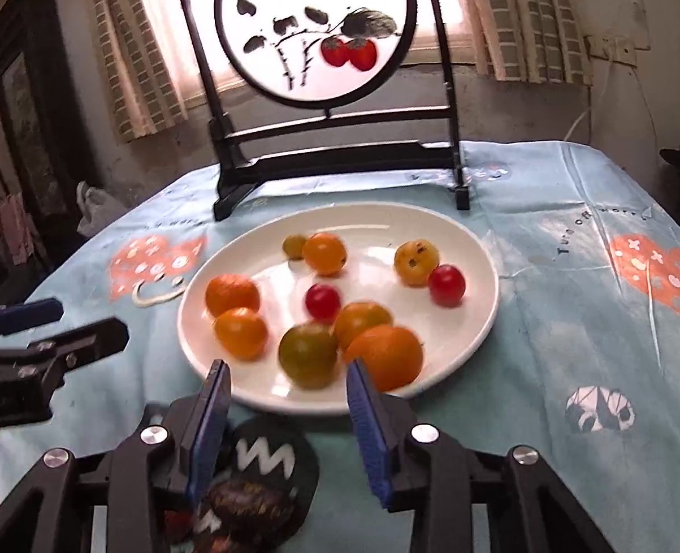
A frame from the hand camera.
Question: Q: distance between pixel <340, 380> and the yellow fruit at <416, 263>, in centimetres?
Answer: Roughly 11.3 centimetres

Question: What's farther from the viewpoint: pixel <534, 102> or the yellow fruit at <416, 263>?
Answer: Pixel <534, 102>

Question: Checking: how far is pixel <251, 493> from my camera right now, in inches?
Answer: Roughly 5.6 inches

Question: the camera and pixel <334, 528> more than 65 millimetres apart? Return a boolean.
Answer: True

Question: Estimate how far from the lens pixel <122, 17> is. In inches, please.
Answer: Roughly 31.0 inches

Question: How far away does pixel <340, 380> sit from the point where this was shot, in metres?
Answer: Roughly 0.219 metres

